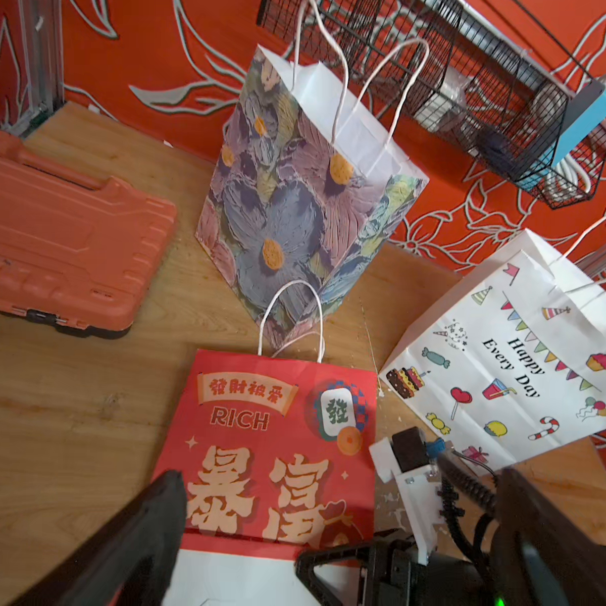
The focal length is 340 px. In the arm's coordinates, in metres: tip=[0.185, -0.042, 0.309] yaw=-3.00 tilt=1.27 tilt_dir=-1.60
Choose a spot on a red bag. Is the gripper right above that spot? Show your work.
Red bag: pixel (270, 432)
Where the gripper would land: (170, 586)
Error right in the image: about 0.051 m
Error up in the image: about 0.110 m
Image right, in the arm's axes = (cos(yaw), sin(yaw)) = (cos(-3.00), sin(-3.00)) = (-0.990, -0.141)
Image up, in the arm's axes = (-sin(yaw), cos(yaw)) = (0.141, -0.990)
Move = error right * image right + error up * image up = 0.051 * (-0.990, -0.141) + 0.110 * (0.141, -0.990) = (-0.035, -0.116) m
New position = tip + move = (0.185, -0.042) + (-0.035, -0.116) = (0.150, -0.158) m
Length of the move = sqrt((-0.035)^2 + (-0.116)^2) = 0.121 m
Lined up (within 0.02 m)? 0.121 >= 0.02, so no
